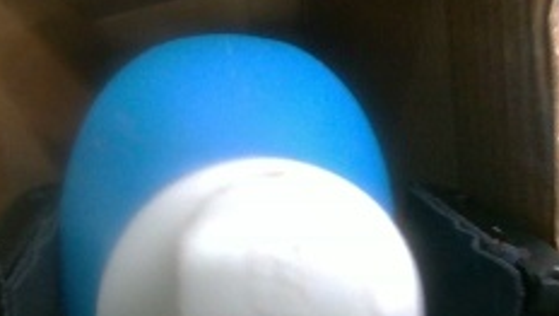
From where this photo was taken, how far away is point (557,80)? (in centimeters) 9 cm.
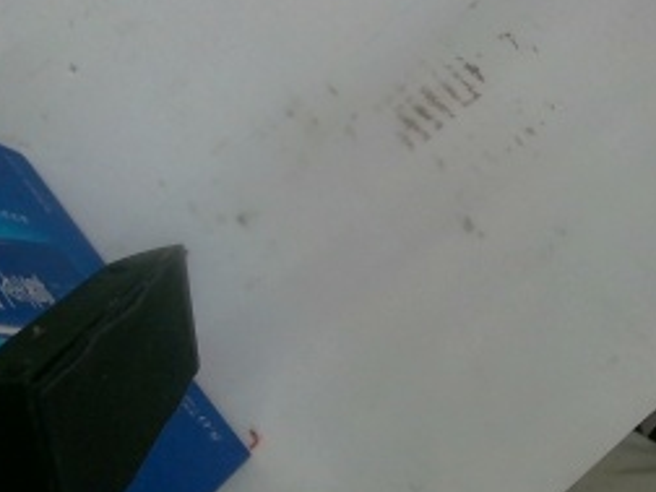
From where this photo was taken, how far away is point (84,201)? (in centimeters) 38 cm.
